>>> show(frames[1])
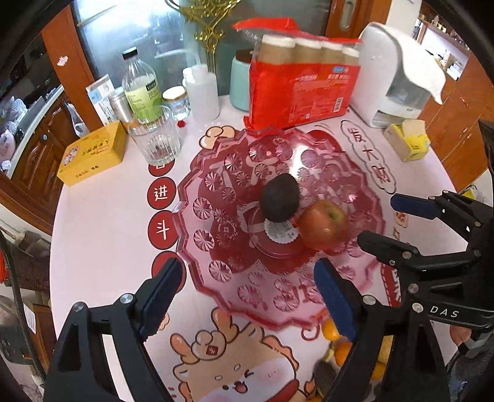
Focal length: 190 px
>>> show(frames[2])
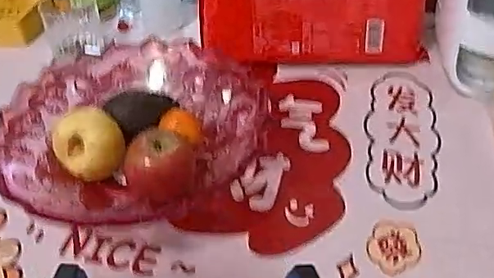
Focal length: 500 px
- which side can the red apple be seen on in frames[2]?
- Left
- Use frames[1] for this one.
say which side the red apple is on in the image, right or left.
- Right
